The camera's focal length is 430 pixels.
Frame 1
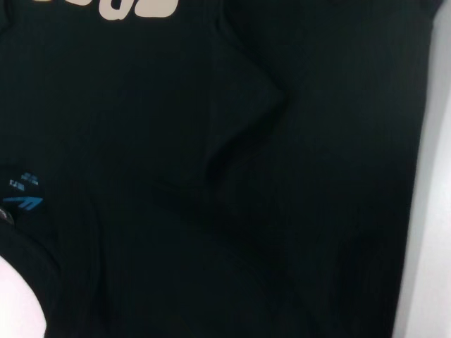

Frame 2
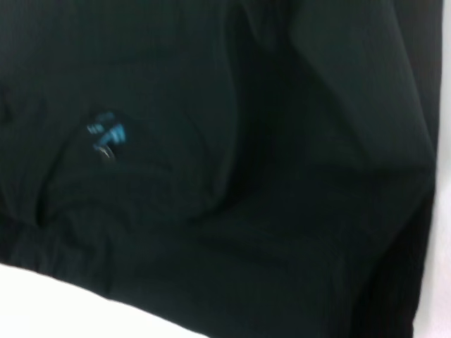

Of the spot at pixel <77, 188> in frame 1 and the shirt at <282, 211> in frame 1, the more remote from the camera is the spot at pixel <77, 188> in frame 1.
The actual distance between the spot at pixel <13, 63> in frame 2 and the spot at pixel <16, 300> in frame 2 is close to 22 centimetres.
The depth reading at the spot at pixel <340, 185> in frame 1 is 21 centimetres.
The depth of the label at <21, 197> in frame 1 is 31 centimetres.
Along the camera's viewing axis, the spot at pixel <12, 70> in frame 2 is 41 centimetres out.
